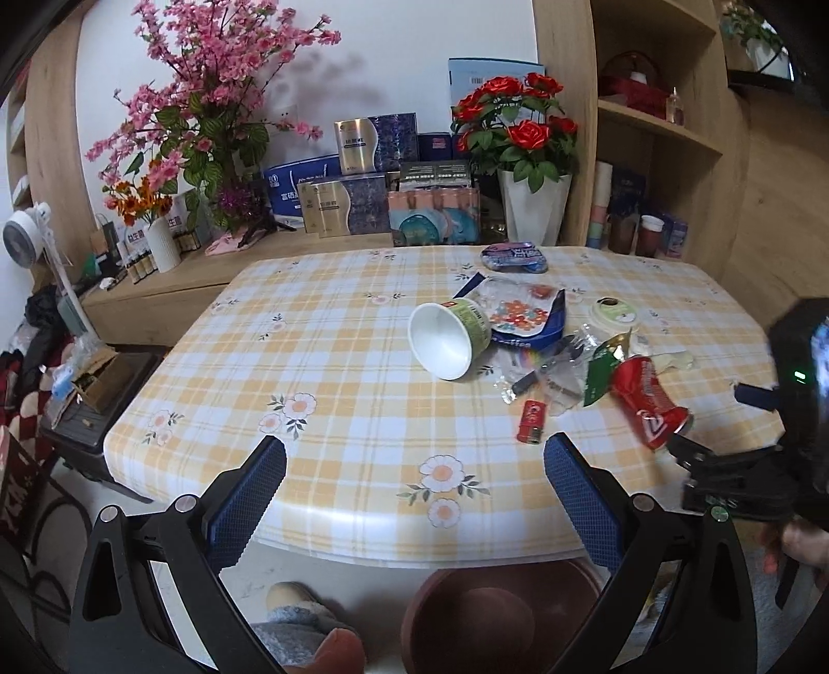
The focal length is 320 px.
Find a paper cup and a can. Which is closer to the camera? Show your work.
Paper cup: at (450, 333), depth ≈ 34.5 cm
Can: at (654, 417), depth ≈ 22.7 cm
Comparison: 22.7 < 34.5
Closer: can
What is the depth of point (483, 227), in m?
0.804
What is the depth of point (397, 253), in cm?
64.1
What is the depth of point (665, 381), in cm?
31.6
